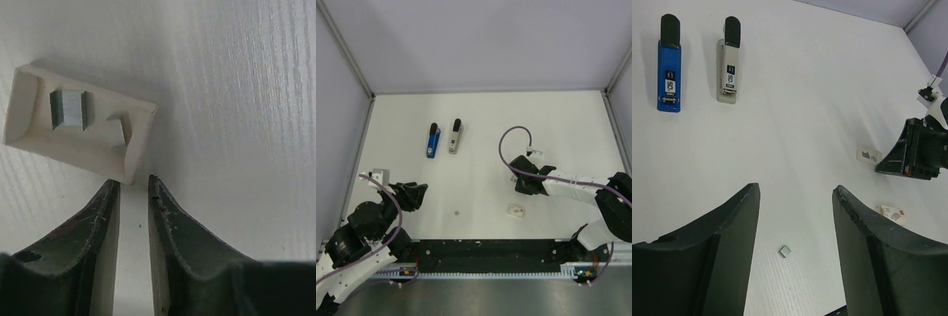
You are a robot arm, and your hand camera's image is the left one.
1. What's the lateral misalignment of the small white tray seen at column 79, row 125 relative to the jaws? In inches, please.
That's 0.8 inches left.
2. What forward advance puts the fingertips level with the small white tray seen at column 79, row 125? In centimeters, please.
Roughly 1.5 centimeters ahead of the tips.
